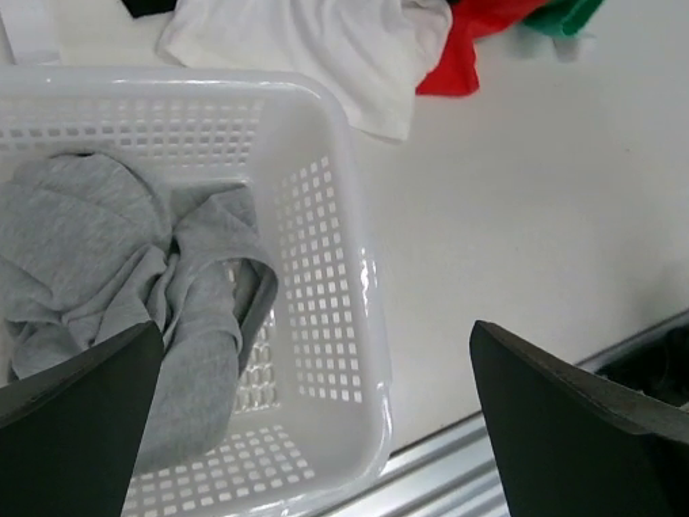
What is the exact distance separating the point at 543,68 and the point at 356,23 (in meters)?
0.226

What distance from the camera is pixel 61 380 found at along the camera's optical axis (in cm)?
9.5

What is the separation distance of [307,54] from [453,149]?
0.159 metres

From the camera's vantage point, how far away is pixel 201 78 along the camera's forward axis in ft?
1.032

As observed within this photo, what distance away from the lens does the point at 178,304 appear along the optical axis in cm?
31.1

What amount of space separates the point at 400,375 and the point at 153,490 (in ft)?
0.721

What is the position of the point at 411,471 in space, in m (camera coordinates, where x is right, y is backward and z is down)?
(0.056, -0.442, 0.178)

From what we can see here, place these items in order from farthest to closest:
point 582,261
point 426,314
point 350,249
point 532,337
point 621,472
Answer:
point 582,261 > point 532,337 > point 426,314 > point 350,249 > point 621,472

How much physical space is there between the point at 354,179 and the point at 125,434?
0.248m

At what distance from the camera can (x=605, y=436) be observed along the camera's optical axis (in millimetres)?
81

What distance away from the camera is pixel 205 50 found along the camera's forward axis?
1.388 ft

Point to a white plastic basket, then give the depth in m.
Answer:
[320,274], 0.366 m

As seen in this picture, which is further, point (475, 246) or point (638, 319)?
point (638, 319)

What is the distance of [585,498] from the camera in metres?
0.087

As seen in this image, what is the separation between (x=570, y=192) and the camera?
0.546 m

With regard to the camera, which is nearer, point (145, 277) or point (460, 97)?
point (145, 277)

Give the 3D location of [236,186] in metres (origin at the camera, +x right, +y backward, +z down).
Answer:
(-0.084, -0.412, -0.056)

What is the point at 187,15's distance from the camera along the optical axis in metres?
0.411
